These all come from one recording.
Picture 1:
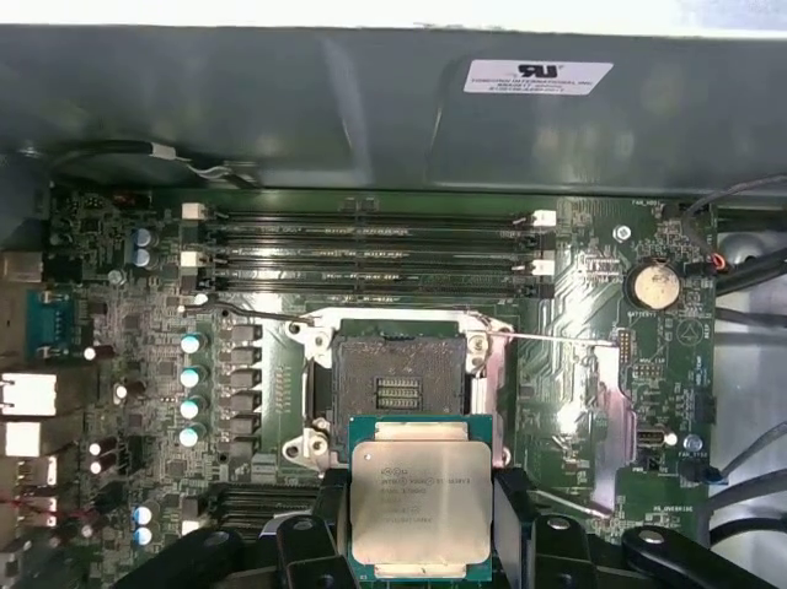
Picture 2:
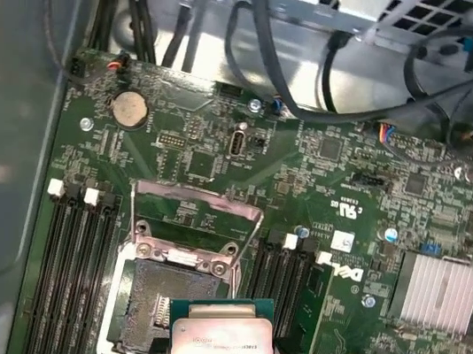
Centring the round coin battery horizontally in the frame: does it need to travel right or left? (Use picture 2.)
Right
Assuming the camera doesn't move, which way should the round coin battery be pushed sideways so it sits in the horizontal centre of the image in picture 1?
Left
